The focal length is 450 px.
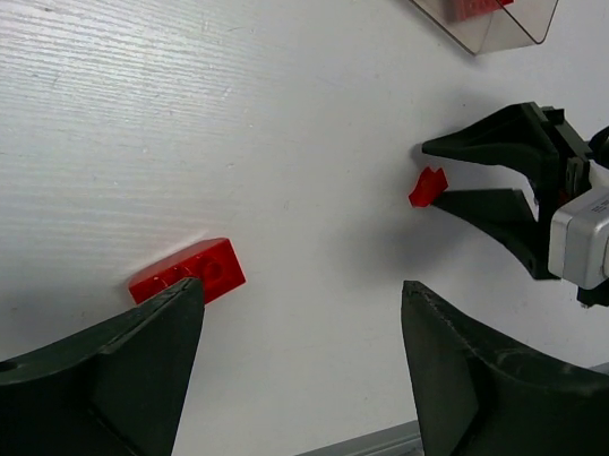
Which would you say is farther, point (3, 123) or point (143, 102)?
point (143, 102)

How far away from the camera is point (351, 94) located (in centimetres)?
32.9

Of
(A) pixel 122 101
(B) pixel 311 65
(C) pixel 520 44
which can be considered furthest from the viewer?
(C) pixel 520 44

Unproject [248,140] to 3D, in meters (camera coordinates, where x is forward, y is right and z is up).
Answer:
(0.293, -0.036, 0.057)

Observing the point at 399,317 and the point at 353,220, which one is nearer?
the point at 353,220

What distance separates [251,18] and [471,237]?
27.8 cm

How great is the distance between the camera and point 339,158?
331 mm

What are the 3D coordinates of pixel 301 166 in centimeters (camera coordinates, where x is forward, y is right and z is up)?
(31.7, -0.2, 4.3)

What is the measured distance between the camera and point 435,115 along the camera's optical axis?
375 mm

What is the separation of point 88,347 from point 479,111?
1.299 feet

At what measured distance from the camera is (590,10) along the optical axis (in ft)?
1.53

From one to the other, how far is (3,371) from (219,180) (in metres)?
0.22

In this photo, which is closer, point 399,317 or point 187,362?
point 187,362

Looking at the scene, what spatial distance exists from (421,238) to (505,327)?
0.581 feet

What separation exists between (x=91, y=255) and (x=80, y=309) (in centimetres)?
3.2

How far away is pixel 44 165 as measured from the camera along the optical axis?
23.7cm

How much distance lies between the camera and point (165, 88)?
0.26 m

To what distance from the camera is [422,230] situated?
0.39 meters

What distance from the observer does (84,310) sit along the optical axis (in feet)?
0.84

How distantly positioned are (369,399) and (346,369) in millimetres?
45

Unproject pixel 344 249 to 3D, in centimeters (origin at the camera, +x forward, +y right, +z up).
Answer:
(34.8, 3.2, -1.7)

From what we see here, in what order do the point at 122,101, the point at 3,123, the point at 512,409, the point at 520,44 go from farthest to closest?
the point at 520,44 > the point at 122,101 > the point at 3,123 > the point at 512,409

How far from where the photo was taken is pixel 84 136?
0.24 m
